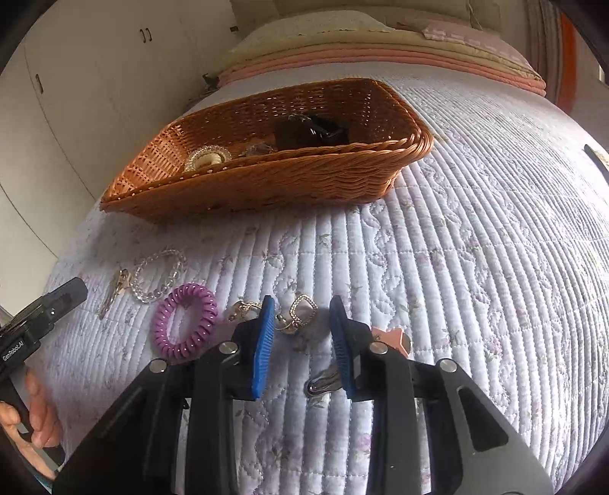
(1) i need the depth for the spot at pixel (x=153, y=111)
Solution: roughly 107.1 centimeters
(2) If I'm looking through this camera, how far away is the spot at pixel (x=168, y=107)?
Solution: roughly 119.2 centimeters
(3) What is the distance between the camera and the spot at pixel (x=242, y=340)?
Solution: roughly 8.4 centimeters
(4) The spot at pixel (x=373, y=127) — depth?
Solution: roughly 20.5 centimeters
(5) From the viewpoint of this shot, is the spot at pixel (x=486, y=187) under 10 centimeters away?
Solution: no
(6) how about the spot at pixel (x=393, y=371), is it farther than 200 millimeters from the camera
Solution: no
